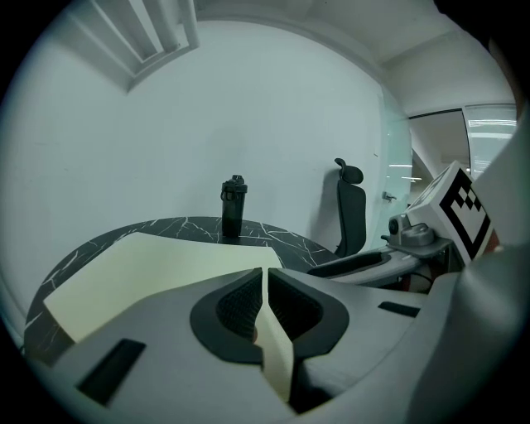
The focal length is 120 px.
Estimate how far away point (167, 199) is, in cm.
67.4
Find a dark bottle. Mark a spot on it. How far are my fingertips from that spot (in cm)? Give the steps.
Where the fingertips would meet: at (275, 269), depth ≈ 11.0 cm
Dark bottle: at (232, 206), depth ≈ 38.2 cm
Ahead = object depth - fingertip depth = 38.2 - 11.0 = 27.2 cm
Right of the fingertips ≈ -11.5 cm
Down from the fingertips ≈ -7.0 cm
Total distance = √(ahead² + right² + down²) = √(27.2² + (-11.5)² + (-7.0)²) = 30.3 cm
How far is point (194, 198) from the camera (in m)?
0.720
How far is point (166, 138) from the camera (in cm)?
59.6
